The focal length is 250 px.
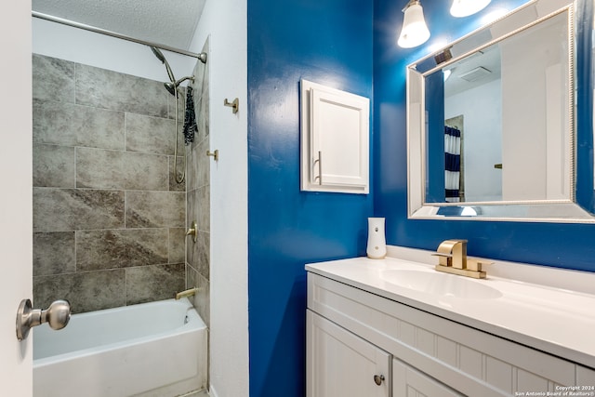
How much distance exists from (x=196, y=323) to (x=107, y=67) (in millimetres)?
2152

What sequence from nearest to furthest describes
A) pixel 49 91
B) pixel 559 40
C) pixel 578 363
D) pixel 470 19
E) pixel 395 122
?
pixel 578 363, pixel 559 40, pixel 470 19, pixel 395 122, pixel 49 91

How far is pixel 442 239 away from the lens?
1.16m

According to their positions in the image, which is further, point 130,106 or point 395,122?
point 130,106

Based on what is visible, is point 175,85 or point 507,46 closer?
point 507,46

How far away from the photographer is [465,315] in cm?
60

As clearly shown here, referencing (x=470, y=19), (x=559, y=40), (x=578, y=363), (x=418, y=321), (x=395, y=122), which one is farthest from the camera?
(x=395, y=122)

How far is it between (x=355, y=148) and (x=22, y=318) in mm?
1332

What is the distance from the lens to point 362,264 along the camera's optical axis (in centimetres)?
121

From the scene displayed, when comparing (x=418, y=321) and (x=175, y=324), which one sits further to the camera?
(x=175, y=324)

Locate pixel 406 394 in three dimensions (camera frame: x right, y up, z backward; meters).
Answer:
(0.31, -0.56, -0.72)

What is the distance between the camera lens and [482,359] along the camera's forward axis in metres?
0.58

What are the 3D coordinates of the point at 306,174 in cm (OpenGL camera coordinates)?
(4, 12, -122)

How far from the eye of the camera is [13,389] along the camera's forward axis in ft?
1.35

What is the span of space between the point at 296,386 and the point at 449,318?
35.2 inches

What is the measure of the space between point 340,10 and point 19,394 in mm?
1811

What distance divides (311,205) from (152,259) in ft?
5.65

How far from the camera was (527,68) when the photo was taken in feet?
3.01

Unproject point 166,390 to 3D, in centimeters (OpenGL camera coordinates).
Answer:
(-81, -119, -157)

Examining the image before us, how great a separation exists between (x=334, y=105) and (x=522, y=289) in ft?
3.48

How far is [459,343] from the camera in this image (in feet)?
2.02

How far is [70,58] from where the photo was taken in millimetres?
1956

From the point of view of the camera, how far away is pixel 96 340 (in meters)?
1.93
